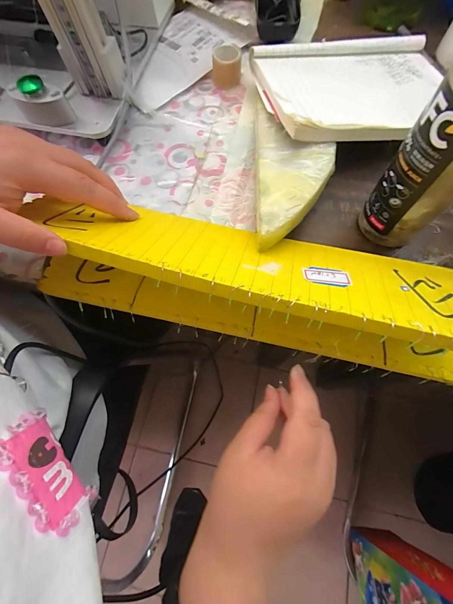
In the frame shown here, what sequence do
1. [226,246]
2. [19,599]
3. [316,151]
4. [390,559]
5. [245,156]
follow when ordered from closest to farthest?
[19,599] → [226,246] → [316,151] → [245,156] → [390,559]

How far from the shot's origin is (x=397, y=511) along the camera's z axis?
0.708 metres

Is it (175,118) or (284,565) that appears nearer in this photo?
(175,118)

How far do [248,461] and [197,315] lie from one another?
0.108m

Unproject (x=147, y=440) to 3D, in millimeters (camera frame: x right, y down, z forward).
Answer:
(-229, 400, 799)

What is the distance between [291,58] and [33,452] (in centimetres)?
40.6

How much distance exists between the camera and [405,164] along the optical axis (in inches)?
7.23

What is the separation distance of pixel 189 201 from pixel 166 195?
2.5 cm

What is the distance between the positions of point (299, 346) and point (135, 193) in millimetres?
216

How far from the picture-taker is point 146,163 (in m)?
0.295

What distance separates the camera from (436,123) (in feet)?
0.505

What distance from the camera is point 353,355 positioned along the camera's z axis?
0.207 m

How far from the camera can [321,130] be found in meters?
0.237

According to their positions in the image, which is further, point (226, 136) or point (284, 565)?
point (284, 565)

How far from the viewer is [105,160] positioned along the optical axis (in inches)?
11.53

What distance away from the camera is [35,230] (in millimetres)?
179

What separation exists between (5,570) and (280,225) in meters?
0.229

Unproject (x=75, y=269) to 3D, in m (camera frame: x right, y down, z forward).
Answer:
(-0.128, -0.027, 0.234)

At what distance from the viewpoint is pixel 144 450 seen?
79.1 centimetres

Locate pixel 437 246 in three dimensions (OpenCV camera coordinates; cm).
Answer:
(18.8, -5.0, 24.7)

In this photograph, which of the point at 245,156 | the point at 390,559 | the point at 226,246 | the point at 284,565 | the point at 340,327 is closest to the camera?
the point at 340,327

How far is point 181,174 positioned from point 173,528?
0.326 meters

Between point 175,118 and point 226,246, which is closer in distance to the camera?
point 226,246
